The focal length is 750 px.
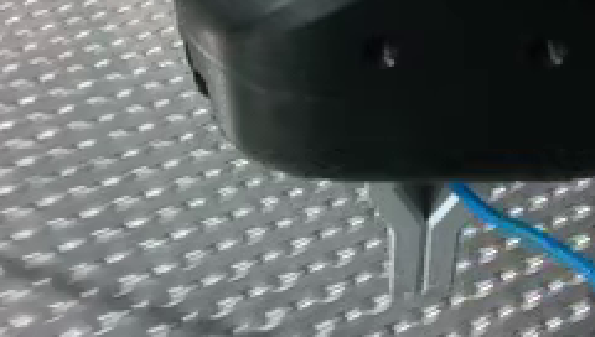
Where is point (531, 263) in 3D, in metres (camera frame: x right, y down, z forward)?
(0.102, 0.041, 0.320)

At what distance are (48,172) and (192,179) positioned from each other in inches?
2.49

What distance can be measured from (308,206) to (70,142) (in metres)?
0.118

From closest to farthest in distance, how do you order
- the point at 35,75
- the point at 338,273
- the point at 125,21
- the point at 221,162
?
the point at 338,273
the point at 221,162
the point at 35,75
the point at 125,21

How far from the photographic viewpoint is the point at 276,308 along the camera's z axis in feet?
0.982

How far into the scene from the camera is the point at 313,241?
326 millimetres

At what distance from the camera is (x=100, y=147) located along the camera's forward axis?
0.365 metres

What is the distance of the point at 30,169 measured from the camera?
13.88 inches

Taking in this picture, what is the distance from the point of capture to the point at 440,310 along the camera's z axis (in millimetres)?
301

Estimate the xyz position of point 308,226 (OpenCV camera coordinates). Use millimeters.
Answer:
(5, 26, 332)

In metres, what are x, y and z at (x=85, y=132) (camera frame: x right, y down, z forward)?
(-0.100, -0.017, 0.372)

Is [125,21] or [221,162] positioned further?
[125,21]

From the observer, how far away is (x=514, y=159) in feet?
0.302

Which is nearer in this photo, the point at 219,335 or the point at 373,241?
the point at 219,335

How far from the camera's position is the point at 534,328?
0.295 meters

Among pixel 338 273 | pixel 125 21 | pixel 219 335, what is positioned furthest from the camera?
pixel 125 21

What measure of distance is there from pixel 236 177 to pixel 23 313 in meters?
0.108

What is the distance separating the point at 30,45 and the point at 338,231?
0.666 ft

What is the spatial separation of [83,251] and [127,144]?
0.218ft

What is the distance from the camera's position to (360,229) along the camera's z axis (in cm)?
33.1

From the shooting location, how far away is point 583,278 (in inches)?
12.36

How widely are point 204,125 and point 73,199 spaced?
0.241 feet

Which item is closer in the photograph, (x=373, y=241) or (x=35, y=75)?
(x=373, y=241)
